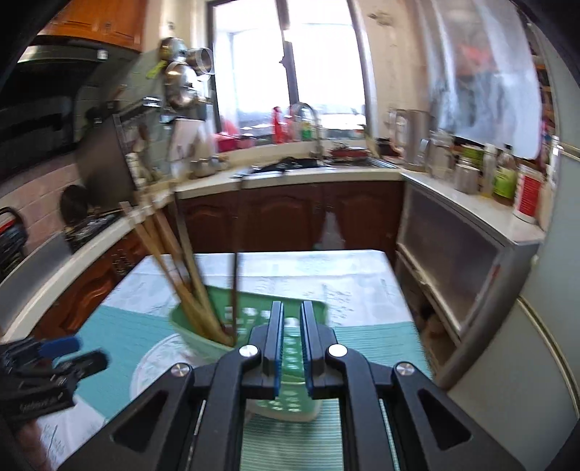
When the surface at [211, 232] and the surface at [433, 288] are compared by camera distance, the farther is the surface at [211, 232].
The vector from the surface at [364, 139] to the surface at [196, 206] has a length of 110.4cm.
The camera is separated from the surface at [186, 299] by 17.7cm.
The z-distance from the camera to the surface at [364, 139] is 127.3cm.
In the comparison between the surface at [200, 109] and the surface at [196, 206], the closer to the camera is the surface at [196, 206].
A straight line from the surface at [433, 288] to the surface at [186, 299] would be 74.9cm long.
The scene depth at the surface at [167, 207] is 89.6cm.
